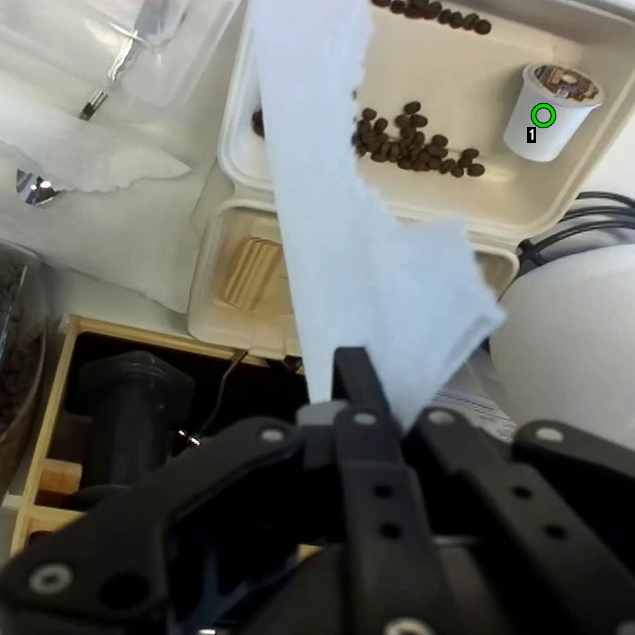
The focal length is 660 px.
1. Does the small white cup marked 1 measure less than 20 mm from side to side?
no
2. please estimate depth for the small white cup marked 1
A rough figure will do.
I'd say 404 mm.
